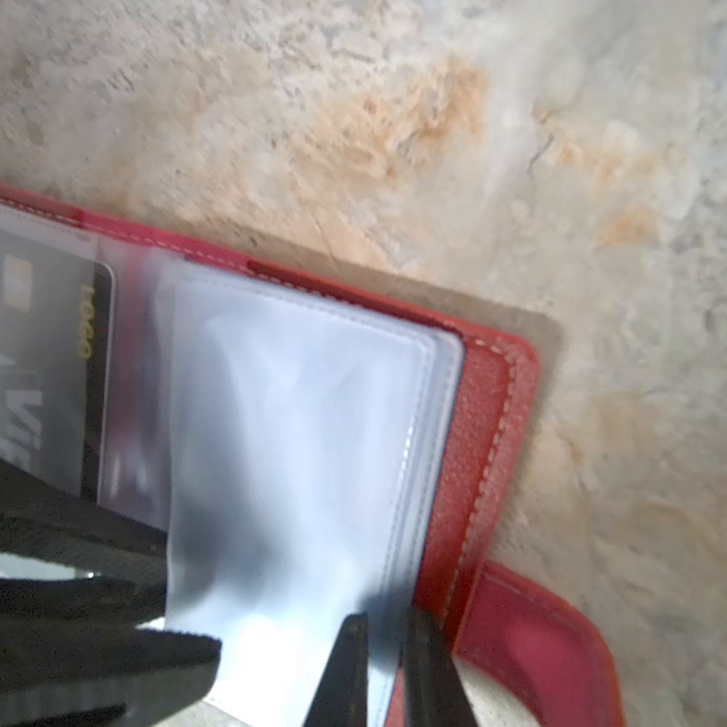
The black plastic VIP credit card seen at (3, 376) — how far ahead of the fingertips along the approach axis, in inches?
The fingertips would draw even with the black plastic VIP credit card seen at (3, 376) after a forward move of 2.0 in.
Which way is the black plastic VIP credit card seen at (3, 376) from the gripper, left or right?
To grasp the black plastic VIP credit card seen at (3, 376), the jaws have to slide left.
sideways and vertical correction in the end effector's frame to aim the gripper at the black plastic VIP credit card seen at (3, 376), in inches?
The alignment correction needed for the black plastic VIP credit card seen at (3, 376) in the gripper's frame is 3.9 in to the left and 1.1 in up.
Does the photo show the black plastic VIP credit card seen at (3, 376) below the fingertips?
No.
